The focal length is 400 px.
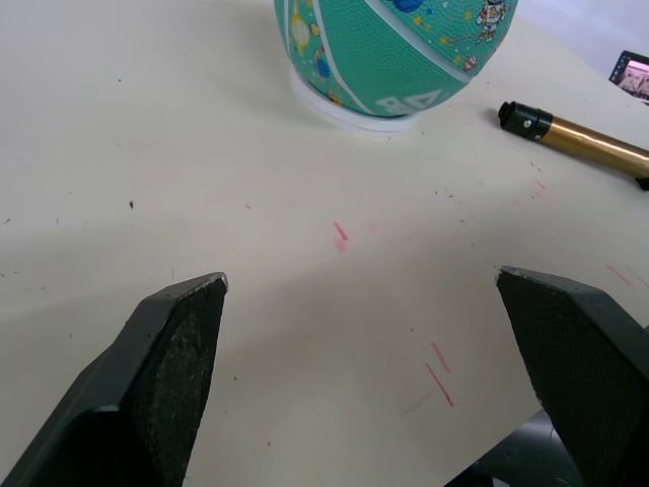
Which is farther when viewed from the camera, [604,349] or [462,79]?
[462,79]

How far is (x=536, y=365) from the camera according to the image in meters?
0.09

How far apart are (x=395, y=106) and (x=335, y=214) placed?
11.1 centimetres

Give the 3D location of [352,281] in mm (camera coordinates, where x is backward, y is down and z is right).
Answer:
(-200, 19, 14)

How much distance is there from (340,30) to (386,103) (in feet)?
0.21

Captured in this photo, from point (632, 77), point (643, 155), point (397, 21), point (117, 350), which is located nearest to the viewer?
point (117, 350)

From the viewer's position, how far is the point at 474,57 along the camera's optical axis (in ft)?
0.85

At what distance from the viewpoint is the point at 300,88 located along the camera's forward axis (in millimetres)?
307

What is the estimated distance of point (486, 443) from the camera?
0.16 meters

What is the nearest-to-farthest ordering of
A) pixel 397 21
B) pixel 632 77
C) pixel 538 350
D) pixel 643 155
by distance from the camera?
pixel 538 350 < pixel 397 21 < pixel 643 155 < pixel 632 77

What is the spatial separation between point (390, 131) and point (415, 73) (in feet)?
0.22

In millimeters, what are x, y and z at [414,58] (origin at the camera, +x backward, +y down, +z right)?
(-244, -114, 55)

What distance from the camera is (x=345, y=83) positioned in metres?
0.27

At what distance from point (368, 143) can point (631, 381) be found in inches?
10.10

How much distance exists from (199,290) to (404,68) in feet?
0.72

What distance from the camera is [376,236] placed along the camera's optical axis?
0.23 metres

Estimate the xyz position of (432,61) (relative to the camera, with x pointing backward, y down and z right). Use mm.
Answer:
(-248, -114, 67)

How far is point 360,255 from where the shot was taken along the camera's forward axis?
214mm

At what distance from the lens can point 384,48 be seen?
0.785ft

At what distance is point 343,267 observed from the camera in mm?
205

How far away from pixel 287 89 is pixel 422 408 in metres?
0.25

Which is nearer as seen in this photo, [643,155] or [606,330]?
[606,330]
